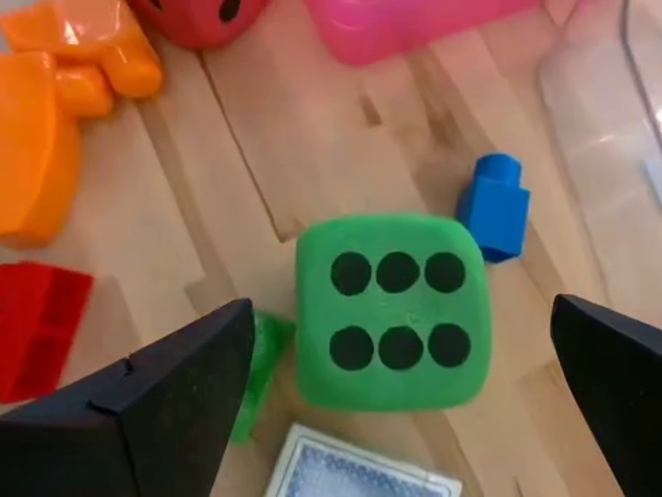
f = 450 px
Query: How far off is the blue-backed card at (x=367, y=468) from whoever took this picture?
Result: Roughly 0.220 m from the viewpoint.
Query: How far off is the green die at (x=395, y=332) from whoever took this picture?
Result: Roughly 0.174 m from the viewpoint.
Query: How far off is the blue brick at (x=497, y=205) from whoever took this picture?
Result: Roughly 0.234 m from the viewpoint.
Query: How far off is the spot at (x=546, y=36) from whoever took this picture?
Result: Roughly 0.293 m from the viewpoint.
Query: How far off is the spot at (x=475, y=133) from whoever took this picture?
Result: Roughly 0.277 m from the viewpoint.
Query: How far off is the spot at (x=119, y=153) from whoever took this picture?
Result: Roughly 0.268 m from the viewpoint.
